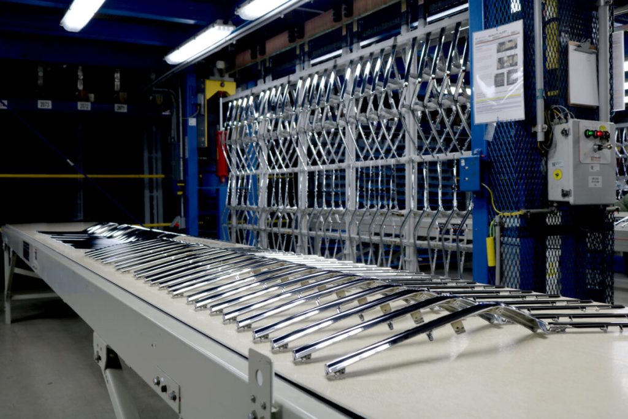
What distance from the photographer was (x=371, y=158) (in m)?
5.30

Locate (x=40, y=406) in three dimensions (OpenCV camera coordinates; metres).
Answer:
(-1.57, 1.13, 3.17)

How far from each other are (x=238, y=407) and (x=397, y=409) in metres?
0.31

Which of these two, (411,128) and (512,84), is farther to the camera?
(411,128)

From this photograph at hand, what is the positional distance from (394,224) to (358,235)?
431 mm

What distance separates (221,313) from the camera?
1.38 meters

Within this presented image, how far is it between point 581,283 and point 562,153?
0.84 m

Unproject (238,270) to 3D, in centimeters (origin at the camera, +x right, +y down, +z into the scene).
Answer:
(-26, 21, 190)

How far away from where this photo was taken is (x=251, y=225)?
700 cm

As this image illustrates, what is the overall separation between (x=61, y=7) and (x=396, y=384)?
5869mm

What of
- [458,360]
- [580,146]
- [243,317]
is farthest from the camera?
[580,146]

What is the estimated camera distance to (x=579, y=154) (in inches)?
115

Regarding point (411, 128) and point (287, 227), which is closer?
point (411, 128)

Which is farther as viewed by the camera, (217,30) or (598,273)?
(217,30)

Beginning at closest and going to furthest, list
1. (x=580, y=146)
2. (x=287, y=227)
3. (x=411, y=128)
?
(x=580, y=146) → (x=411, y=128) → (x=287, y=227)

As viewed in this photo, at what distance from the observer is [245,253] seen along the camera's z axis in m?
2.39

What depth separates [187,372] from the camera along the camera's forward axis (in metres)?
1.12

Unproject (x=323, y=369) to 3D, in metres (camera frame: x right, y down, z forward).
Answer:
(0.02, 0.27, 0.92)

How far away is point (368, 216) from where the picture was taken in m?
5.60

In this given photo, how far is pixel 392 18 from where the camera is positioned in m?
5.36

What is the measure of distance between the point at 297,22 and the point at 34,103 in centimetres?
342

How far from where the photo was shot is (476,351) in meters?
1.02

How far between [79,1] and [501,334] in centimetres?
484
